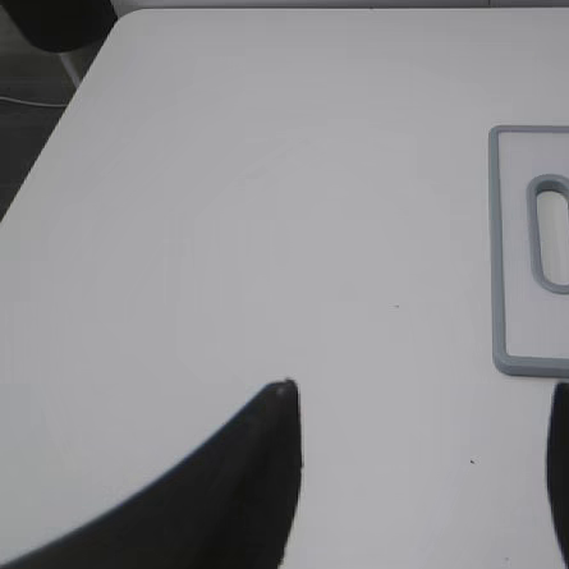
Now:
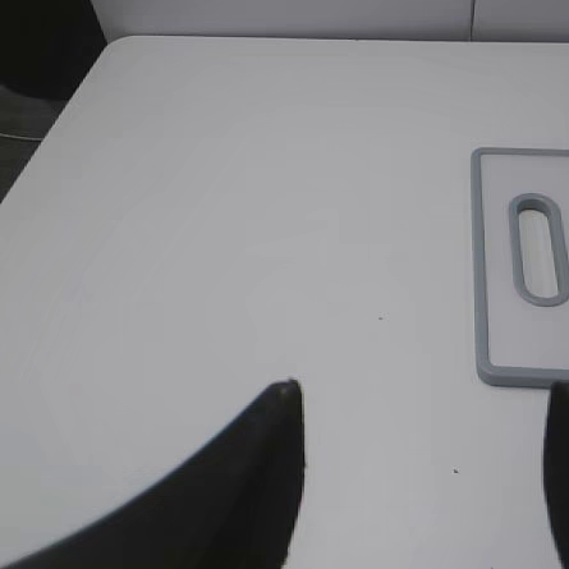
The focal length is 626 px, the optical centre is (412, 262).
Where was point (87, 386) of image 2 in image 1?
[113, 377]
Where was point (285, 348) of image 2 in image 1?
[304, 338]
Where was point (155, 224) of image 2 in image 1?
[173, 211]
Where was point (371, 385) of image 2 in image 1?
[389, 375]
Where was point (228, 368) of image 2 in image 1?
[248, 359]
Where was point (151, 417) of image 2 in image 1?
[176, 408]
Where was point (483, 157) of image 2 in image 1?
[501, 136]
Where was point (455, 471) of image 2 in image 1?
[472, 463]
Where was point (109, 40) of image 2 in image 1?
[118, 14]
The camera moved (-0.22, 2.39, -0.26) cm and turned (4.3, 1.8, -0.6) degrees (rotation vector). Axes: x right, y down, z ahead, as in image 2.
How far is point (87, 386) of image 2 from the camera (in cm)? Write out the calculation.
In image 1: (113, 377)
Lens distortion: small
Without the rotation = (113, 377) rotated by (-4.3, -1.8, 0.6) degrees = (82, 425)
Parallax in y = 425 - 386 = 39 px
Pixels from centre = 425 - 262 = 163 px
Depth = (focal length * move down - pixels from centre * move ahead) / parallax = (626 * 2.39 - 163 * (-0.26)) / 39 = (1496.14 - (-42.38)) / 39 = 1538.52 / 39 = 39.4 cm
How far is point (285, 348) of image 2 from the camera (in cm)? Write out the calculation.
In image 1: (304, 338)
Lens distortion: small
Without the rotation = (304, 338) rotated by (-4.3, -1.8, 0.6) degrees = (281, 386)
Parallax in y = 386 - 348 = 38 px
Pixels from centre = 386 - 262 = 124 px
Depth = (focal length * move down - pixels from centre * move ahead) / parallax = (626 * 2.39 - 124 * (-0.26)) / 38 = (1496.14 - (-32.24)) / 38 = 1528.38 / 38 = 40.2 cm
